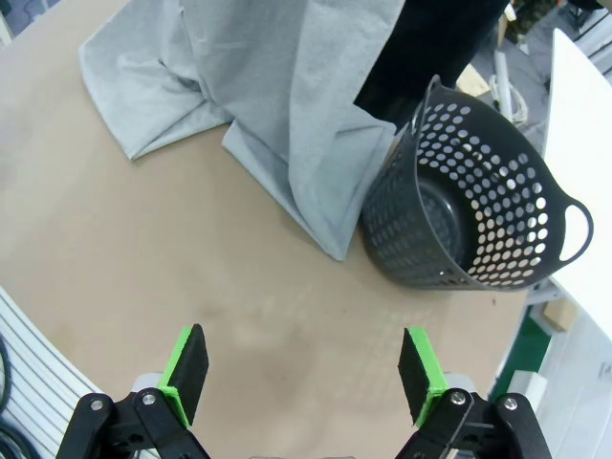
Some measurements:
**Question:** What's farther from the viewpoint: the spot at (388, 354) or the spot at (597, 224)?
**Answer:** the spot at (597, 224)

**Question:** Would you say the spot at (457, 191) sits under 40 centimeters away from the camera? True or false?
**Answer:** false

**Question:** For the spot at (515, 44) and the spot at (254, 94), whose distance to the camera is larger?
**Answer:** the spot at (515, 44)

**Question:** What is the direct line distance between the spot at (157, 287) and the spot at (515, 44)? [cm]
**Answer:** roughly 306.7 centimeters

**Question:** How far is the spot at (496, 141) from where the picture was taken? [cm]
**Answer:** roughly 41.2 centimeters

**Question:** depth of the spot at (157, 287)
[cm]
**Answer:** roughly 42.3 centimeters

**Question:** From the spot at (388, 354), how far is the spot at (496, 141)? [cm]
**Answer:** roughly 33.7 centimeters

**Question:** How much is the distance from the spot at (597, 224) to the spot at (254, 94)? [cm]
**Answer:** roughly 89.0 centimeters

